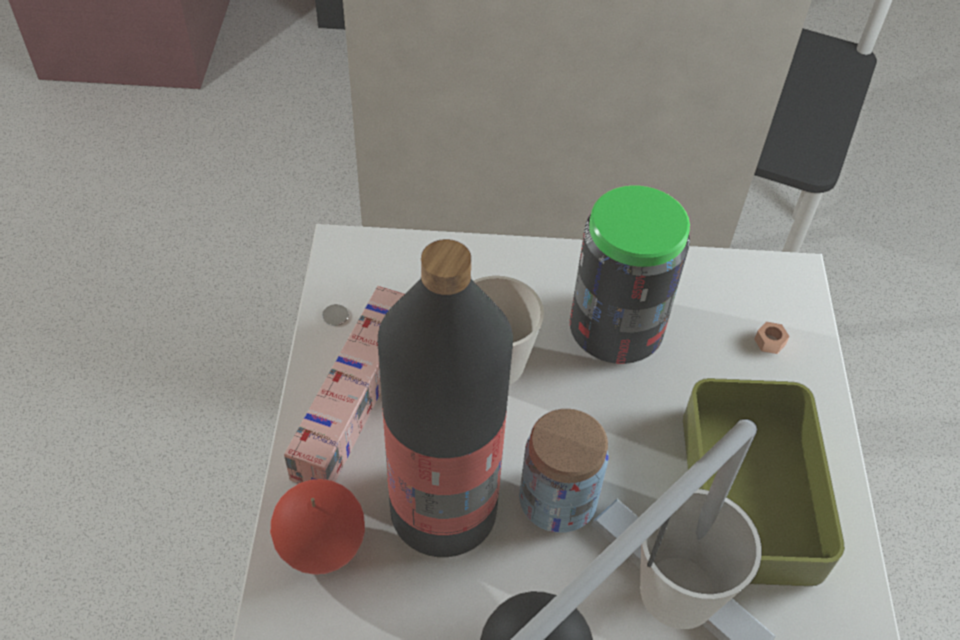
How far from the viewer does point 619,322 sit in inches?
35.34

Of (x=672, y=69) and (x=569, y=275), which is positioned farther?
(x=672, y=69)

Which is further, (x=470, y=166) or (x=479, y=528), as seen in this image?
(x=470, y=166)

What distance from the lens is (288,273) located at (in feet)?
7.182

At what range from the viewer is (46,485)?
1.866m

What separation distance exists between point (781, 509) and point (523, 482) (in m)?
0.220

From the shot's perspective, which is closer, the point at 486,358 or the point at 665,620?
the point at 486,358

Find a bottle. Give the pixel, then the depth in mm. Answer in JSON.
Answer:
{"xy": [444, 404], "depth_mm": 654}

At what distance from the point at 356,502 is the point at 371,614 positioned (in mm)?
86

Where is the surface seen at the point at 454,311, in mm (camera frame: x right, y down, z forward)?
(-15, -5, 624)

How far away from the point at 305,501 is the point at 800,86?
1.446 m

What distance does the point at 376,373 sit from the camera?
0.891 metres

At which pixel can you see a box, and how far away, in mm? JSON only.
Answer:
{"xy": [342, 400], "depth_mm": 866}

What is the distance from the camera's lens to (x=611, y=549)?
583mm

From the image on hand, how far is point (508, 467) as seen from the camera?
881 millimetres

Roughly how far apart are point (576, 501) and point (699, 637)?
5.49 inches

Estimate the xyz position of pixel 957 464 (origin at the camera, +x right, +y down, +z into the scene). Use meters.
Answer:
(0.897, 0.272, 1.954)

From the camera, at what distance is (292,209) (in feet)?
7.557

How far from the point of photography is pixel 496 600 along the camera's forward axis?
808 millimetres
